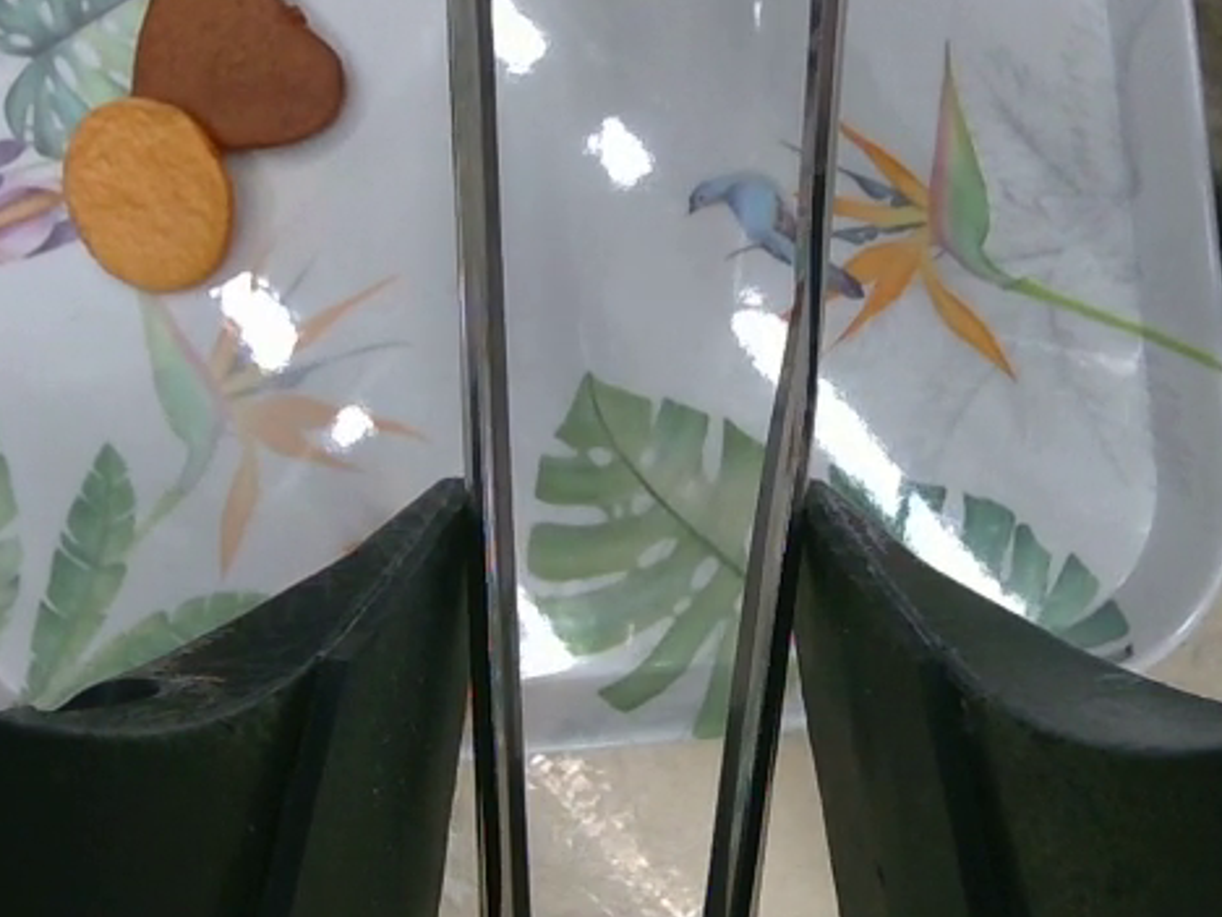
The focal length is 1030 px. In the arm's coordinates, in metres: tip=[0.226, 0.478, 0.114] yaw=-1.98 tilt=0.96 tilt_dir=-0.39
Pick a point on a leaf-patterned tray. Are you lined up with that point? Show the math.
Leaf-patterned tray: pixel (97, 466)
Going straight down, the gripper lands at: (650, 490)
Offset right in the picture ≈ -0.130 m
Offset up in the picture ≈ 0.005 m
Picture right, in the arm's axes = (cos(yaw), sin(yaw)) = (cos(-1.98), sin(-1.98)) = (-0.398, -0.917)
Picture up, in the arm's axes = (-sin(yaw), cos(yaw)) = (0.917, -0.398)
Move = offset right · picture right + offset up · picture up = -0.130 · (-0.398, -0.917) + 0.005 · (0.917, -0.398) = (0.056, 0.117) m
Goal = tip + move = (0.226, 0.478) + (0.056, 0.117) = (0.282, 0.595) m
Length of the move = √(0.056² + 0.117²) = 0.130 m
Lined up (within 0.02 m)? 0.130 ≥ 0.02, so no
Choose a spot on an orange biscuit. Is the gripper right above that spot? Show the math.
Orange biscuit: pixel (150, 199)
Going straight down, the gripper lands at: (650, 490)
Offset right in the picture ≈ -0.111 m
Offset up in the picture ≈ 0.065 m
Picture right, in the arm's axes = (cos(yaw), sin(yaw)) = (cos(-1.98), sin(-1.98)) = (-0.398, -0.917)
Picture up, in the arm's axes = (-sin(yaw), cos(yaw)) = (0.917, -0.398)
Move = offset right · picture right + offset up · picture up = -0.111 · (-0.398, -0.917) + 0.065 · (0.917, -0.398) = (0.104, 0.076) m
Goal = tip + move = (0.226, 0.478) + (0.104, 0.076) = (0.330, 0.554) m
Length of the move = √(0.104² + 0.076²) = 0.129 m
Lined up (within 0.02 m)? 0.129 ≥ 0.02, so no
